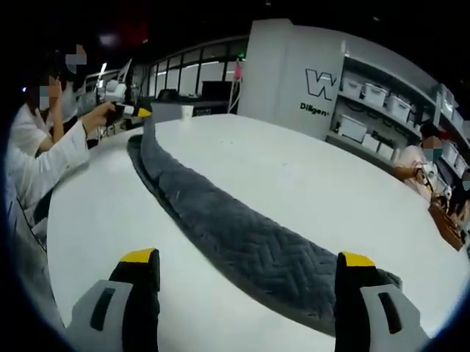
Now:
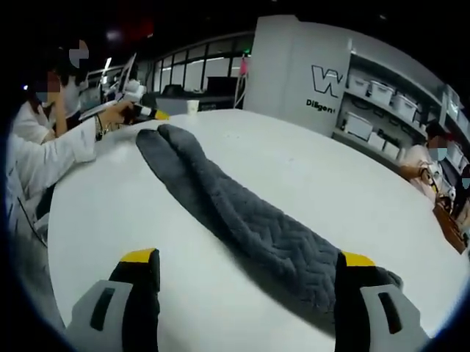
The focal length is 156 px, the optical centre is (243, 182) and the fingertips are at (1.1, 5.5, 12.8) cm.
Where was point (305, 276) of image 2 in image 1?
[307, 293]
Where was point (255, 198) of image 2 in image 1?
[247, 210]
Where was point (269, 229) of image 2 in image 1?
[268, 246]
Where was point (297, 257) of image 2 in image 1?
[299, 273]
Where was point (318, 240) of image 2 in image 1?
[317, 250]
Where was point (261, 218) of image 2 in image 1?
[257, 235]
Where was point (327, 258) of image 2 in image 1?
[328, 268]
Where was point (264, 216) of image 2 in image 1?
[260, 232]
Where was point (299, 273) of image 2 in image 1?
[301, 290]
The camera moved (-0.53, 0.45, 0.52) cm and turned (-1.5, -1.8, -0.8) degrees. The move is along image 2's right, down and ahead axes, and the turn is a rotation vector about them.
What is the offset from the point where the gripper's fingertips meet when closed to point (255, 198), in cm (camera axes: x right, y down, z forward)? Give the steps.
In image 1: (247, 210)
Lens distortion: small
Corrected for the turn = (247, 210) rotated by (1.5, 1.8, 0.8) degrees = (252, 206)
Shift in y = 206 − 198 = 8 px, too small to triangulate
Depth ≈ 24.5 cm
Right of the camera = (x − centre x) × depth / focal length = (255 − 243) × 24.5 / 156 = 1.9 cm
Down from the camera = (y − centre y) × depth / focal length = (198 − 182) × 24.5 / 156 = 2.5 cm
Offset = (right, down, depth) − fingertips = (1.9, 2.5, 24.5) − (1.1, 5.5, 12.8) = (0.8, -3.0, 11.7) cm
Would the fingertips close on that exact spot? no
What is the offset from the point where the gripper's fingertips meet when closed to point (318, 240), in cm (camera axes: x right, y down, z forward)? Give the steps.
In image 1: (317, 250)
Lens distortion: too large to triangulate
Depth ≈ 17.6 cm
Right of the camera ≈ 9.6 cm
Down from the camera ≈ 7.4 cm
Offset = (right, down, depth) − fingertips = (9.6, 7.4, 17.6) − (1.1, 5.5, 12.8) = (8.5, 1.9, 4.8) cm
Would the fingertips close on that exact spot? no
